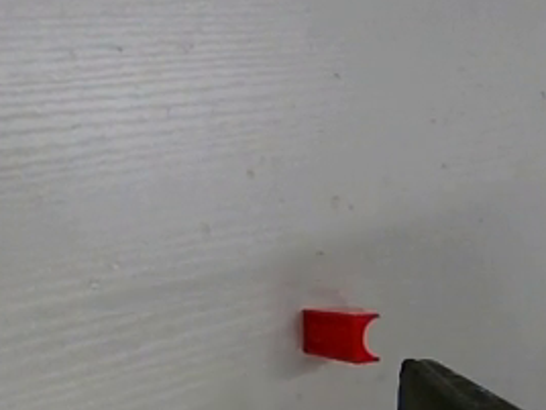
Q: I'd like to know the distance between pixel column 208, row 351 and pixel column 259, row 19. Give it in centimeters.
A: Estimated: 11.4 centimeters.
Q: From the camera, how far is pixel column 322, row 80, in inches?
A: Looks like 11.5 inches.
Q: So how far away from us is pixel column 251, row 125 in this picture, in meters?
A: 0.277 meters.
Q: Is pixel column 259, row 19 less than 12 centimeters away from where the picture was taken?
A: No.
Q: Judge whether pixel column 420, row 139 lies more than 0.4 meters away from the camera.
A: No.
